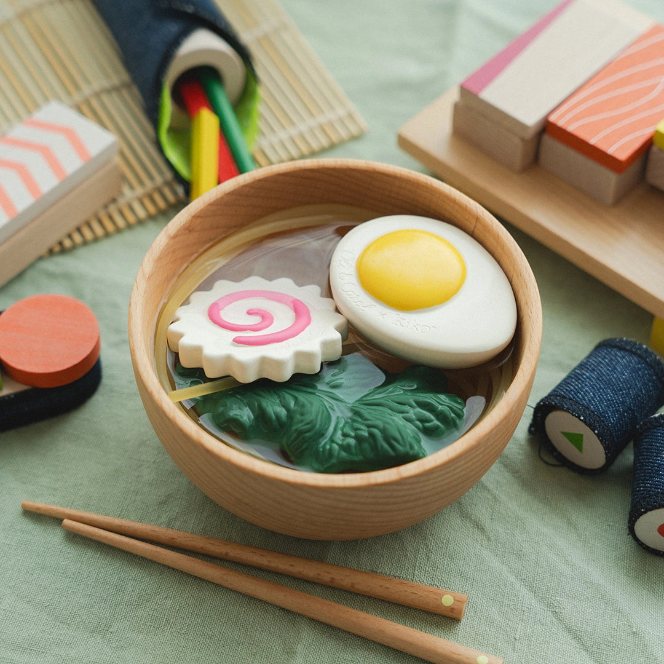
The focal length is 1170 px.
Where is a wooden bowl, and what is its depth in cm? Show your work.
Position in the image: (288, 484)
Endpoints: (281, 166), (371, 534)
Apparent size = sqrt((371 - 281)**2 + (534 - 166)**2) = 379 px
Real size ~ 10.4 cm
Distance = focal length * real size / apparent size = 1170 * 10.4 / 379 = 32.1 cm
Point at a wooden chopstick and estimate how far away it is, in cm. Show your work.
Position in the image: (273, 561)
Endpoints: (21, 504), (463, 607)
Apparent size = sqrt((463 - 21)**2 + (607 - 504)**2) = 454 px
Real size ~ 13.3 cm
Distance = focal length * real size / apparent size = 1170 * 13.3 / 454 = 34.3 cm
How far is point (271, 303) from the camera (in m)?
0.343
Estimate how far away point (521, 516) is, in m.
0.363
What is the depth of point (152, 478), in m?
0.369
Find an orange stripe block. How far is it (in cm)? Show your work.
Position in the image: (64, 133)
Endpoints: (27, 117), (89, 152)
Apparent size = sqrt((89 - 27)**2 + (152 - 117)**2) = 71 px
Real size ~ 2.5 cm
Distance = focal length * real size / apparent size = 1170 * 2.5 / 71 = 41.2 cm
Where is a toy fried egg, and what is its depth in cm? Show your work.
Position in the image: (423, 291)
Endpoints: (335, 249), (513, 334)
Apparent size = sqrt((513 - 335)**2 + (334 - 249)**2) = 197 px
Real size ~ 5.7 cm
Distance = focal length * real size / apparent size = 1170 * 5.7 / 197 = 33.9 cm
